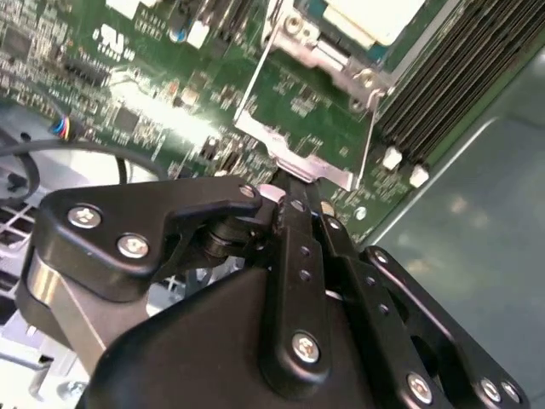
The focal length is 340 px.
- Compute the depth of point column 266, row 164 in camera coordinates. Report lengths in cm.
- Roughly 19.7 centimetres from the viewpoint.
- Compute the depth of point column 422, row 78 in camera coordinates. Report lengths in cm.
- Roughly 17.4 centimetres from the viewpoint.
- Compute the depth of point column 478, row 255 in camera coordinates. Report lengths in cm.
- Roughly 19.4 centimetres from the viewpoint.
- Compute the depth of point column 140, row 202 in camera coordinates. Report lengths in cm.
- Roughly 8.2 centimetres from the viewpoint.
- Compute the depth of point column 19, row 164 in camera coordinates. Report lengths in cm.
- Roughly 20.5 centimetres from the viewpoint.
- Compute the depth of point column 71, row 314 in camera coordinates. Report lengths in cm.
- Roughly 6.4 centimetres from the viewpoint.
